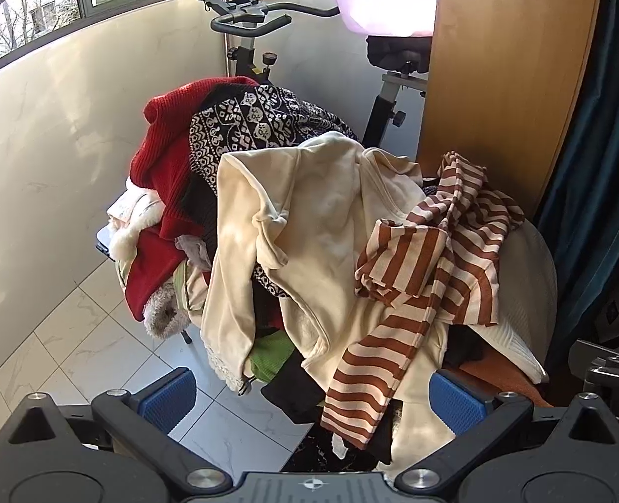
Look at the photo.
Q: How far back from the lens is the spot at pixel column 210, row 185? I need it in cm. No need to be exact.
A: 55
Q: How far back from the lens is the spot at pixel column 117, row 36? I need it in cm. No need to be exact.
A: 114
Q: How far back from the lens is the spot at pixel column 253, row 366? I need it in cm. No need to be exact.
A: 58
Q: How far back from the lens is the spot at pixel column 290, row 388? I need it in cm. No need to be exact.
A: 56
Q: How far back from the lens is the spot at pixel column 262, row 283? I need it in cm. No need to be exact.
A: 52
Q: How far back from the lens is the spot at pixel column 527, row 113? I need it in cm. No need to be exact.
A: 62
